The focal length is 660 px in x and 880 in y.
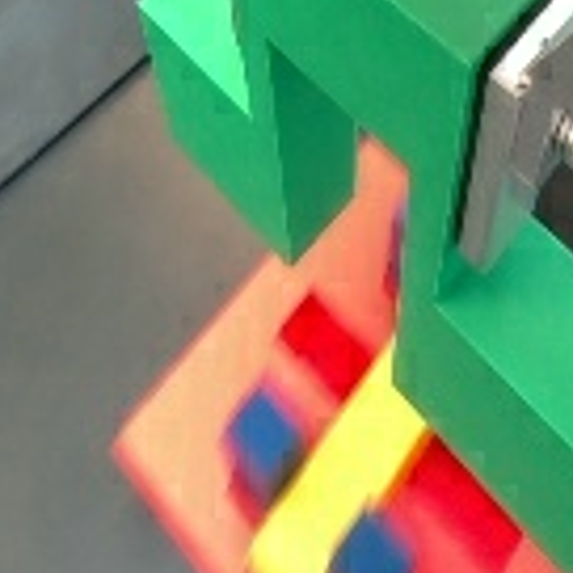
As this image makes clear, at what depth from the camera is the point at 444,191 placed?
0.12 metres

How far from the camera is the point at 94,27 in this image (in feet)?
1.80

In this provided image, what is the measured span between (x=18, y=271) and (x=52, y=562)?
16.8cm

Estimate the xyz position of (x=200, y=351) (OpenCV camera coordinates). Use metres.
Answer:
(-0.051, 0.029, 0.403)

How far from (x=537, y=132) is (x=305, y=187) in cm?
8.9

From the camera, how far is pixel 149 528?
0.42 m

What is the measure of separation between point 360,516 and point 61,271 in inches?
11.46

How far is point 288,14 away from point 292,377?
273 mm

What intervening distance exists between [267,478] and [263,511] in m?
0.03

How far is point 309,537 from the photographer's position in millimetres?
326

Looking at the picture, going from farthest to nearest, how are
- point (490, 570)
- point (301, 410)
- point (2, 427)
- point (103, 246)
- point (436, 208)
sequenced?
point (103, 246)
point (2, 427)
point (301, 410)
point (490, 570)
point (436, 208)

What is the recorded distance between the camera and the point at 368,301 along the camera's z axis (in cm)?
40.8

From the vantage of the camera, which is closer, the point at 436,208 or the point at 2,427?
the point at 436,208

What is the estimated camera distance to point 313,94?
0.17 meters

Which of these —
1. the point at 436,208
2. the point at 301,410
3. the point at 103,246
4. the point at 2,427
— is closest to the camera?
the point at 436,208

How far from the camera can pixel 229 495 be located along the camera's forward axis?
1.206ft

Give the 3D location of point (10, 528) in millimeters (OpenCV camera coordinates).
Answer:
(-170, 112, 424)

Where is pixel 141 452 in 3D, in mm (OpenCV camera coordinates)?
(-81, 70, 381)

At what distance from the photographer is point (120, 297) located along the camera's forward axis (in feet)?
1.59

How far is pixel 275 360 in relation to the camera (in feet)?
1.30

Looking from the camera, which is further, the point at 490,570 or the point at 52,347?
the point at 52,347

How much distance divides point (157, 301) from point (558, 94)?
0.41m

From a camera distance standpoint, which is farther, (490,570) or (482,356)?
(490,570)
